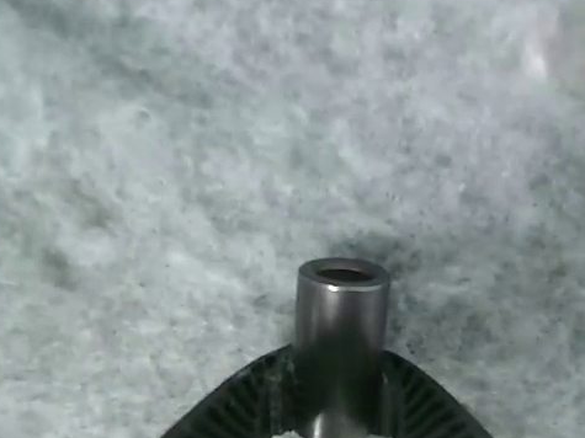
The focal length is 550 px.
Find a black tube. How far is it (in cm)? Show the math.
Position in the image: (342, 292)
Opposite edges: (294, 348), (380, 355)
Apparent size = sqrt((380 - 294)**2 + (355 - 348)**2) = 86 px
True size ~ 1.7 cm
Distance = focal length * true size / apparent size = 550 * 1.7 / 86 = 10.9 cm
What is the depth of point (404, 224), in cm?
12.0
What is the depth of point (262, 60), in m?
0.110
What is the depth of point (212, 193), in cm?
11.6
